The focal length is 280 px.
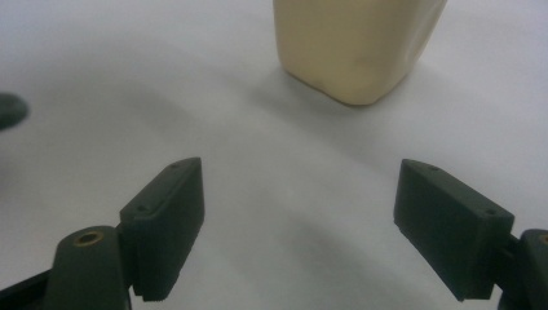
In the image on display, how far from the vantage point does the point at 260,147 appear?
0.172 meters

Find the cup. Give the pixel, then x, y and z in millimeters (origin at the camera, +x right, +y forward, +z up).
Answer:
[356,44], at (42, 142, 56)

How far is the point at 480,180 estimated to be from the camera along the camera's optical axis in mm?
152

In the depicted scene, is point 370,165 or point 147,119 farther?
point 147,119

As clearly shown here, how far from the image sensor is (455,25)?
0.232 metres

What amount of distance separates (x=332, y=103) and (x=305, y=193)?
0.069 metres

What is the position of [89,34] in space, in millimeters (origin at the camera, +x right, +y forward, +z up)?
(-167, 253, 110)

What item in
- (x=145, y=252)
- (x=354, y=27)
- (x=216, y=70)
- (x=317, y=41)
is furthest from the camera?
(x=216, y=70)

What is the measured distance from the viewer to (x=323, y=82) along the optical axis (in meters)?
0.179

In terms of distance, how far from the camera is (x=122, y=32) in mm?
251

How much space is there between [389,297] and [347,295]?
0.019 m

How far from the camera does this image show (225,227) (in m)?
0.145

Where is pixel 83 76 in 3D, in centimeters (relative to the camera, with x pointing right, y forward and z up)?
(-15.0, 22.0, 6.2)

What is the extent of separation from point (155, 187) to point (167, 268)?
2.1cm

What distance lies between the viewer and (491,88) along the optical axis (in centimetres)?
19.0

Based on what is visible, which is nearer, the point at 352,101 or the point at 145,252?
the point at 145,252

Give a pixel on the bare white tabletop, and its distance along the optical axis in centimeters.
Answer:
(259, 129), 18.0 centimeters

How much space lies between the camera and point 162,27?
0.826 feet
